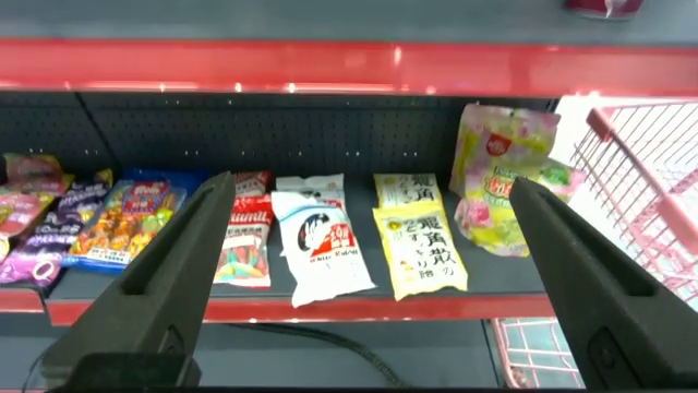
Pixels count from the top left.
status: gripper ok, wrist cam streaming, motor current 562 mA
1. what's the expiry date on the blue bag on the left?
Can't tell, no expiry date is readable on that bag in the photo.
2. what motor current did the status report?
The reported motor current is 562 mA.
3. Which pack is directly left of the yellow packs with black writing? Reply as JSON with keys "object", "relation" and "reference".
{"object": "white bag with red and black logo", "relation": "left of", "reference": "yellow packs with black writing"}
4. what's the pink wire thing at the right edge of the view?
a shopping basket or cart
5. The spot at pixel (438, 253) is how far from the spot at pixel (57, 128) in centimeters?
66.9 cm
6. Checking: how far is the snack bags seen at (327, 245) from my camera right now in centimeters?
52.1 cm
